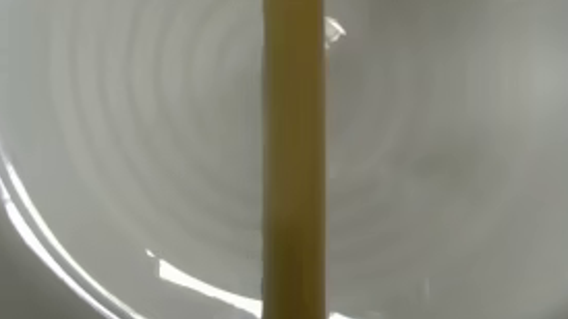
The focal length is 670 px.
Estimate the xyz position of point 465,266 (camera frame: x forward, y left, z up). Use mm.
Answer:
(159, -42, -25)

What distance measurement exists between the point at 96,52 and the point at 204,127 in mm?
31

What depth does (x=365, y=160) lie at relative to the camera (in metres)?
0.155

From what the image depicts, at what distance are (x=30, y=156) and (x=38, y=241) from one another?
22 millimetres

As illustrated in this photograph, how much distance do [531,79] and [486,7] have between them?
0.019m

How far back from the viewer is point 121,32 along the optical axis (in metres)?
0.154

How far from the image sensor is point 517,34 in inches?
5.55

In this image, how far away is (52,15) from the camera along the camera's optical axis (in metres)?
0.155

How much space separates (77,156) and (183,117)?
1.15 inches

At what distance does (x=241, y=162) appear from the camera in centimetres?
15.9

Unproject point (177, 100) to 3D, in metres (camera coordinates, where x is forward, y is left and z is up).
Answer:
(0.157, 0.025, 0.014)

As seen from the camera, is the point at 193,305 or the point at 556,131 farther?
the point at 193,305

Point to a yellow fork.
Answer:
(289, 59)

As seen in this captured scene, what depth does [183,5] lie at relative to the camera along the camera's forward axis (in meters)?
0.150

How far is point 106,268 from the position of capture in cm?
17.2

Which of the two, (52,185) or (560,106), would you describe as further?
(52,185)

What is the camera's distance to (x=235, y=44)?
15.1cm

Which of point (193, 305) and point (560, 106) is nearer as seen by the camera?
point (560, 106)
